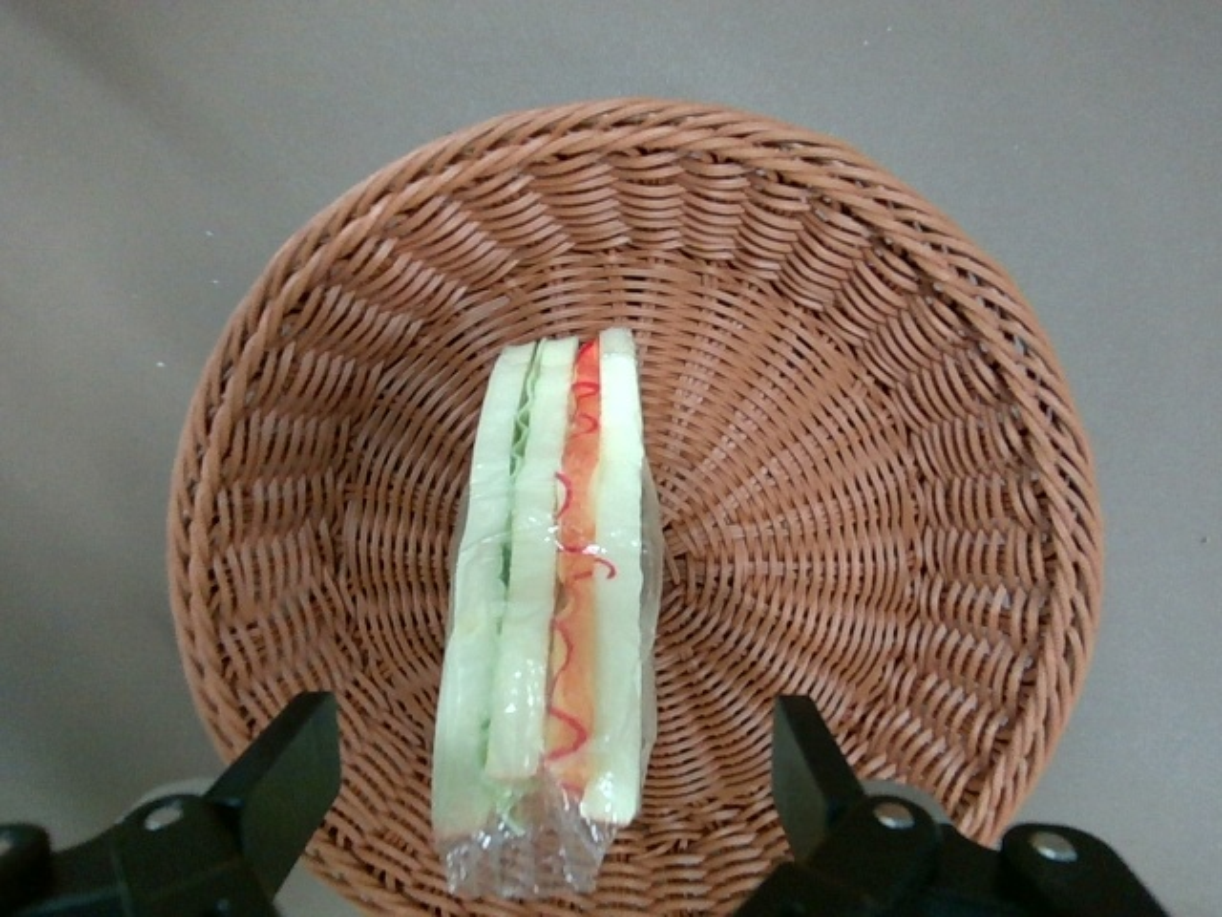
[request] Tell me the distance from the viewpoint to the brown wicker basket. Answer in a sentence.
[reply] The photo places the brown wicker basket at a depth of 264 mm.
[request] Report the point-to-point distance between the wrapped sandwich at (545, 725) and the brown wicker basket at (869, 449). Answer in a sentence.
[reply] A string stretched from the wrapped sandwich at (545, 725) to the brown wicker basket at (869, 449) would measure 156 mm.
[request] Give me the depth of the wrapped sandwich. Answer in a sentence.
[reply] The range from the camera to the wrapped sandwich is 171 mm.
